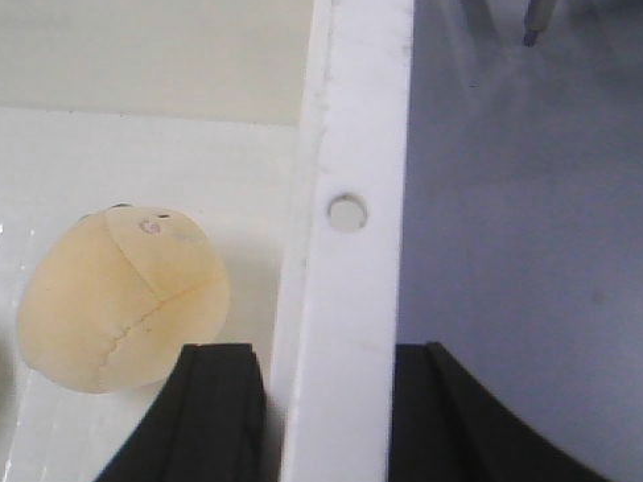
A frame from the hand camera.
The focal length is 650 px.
For the surface at (617, 436) and the pale yellow-orange fruit @ (122, 301), which is farther from the camera?
The surface at (617, 436)
More than 0.8 m between the camera and the surface at (586, 225)?
Yep
quick q: the surface at (36, 435) under 0.17 m from the cam?
Nope
How much is the distance from the pale yellow-orange fruit @ (122, 301) to the surface at (642, 420)?
About 1.18 m
Depth estimate for the surface at (24, 134), please.
About 0.34 m
Work out how far the surface at (439, 305) is from the camera's viewpoint.
About 1.28 m
Kindly provide the distance between the surface at (586, 225) and the surface at (617, 436).
About 0.39 m
Is the separation between the surface at (642, 420) and the camera under 0.64 m?
Nope
